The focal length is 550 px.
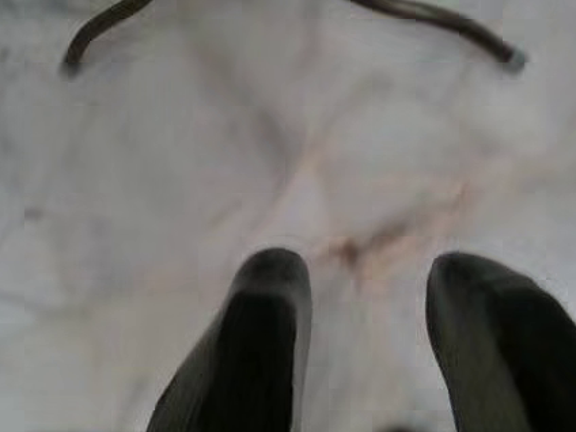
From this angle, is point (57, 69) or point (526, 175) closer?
point (526, 175)

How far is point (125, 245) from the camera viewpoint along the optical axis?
80.2 cm

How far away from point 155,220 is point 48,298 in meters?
0.20

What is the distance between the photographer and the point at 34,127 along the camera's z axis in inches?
34.19

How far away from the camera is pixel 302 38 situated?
0.83 metres

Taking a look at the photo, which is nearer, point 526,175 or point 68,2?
point 526,175

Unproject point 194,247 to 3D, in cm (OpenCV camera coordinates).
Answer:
(-13.2, 4.6, 77.3)

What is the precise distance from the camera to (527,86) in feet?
2.38

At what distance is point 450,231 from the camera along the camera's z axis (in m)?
0.68

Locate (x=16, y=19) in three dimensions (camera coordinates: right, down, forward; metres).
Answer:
(-0.447, -0.322, 0.918)

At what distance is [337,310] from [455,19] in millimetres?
379

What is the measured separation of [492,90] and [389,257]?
26.2cm

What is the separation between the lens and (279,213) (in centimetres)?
74.5

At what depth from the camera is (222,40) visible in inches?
33.89

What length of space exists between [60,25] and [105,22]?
0.559 ft

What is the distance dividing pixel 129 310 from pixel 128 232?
0.377 feet

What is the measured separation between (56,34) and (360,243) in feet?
1.98

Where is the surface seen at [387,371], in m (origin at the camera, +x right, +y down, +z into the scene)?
(0.119, 0.186, 0.644)

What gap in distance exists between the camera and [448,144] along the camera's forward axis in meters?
0.71

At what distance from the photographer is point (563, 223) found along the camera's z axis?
65.5 centimetres

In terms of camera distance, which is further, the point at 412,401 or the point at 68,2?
the point at 68,2
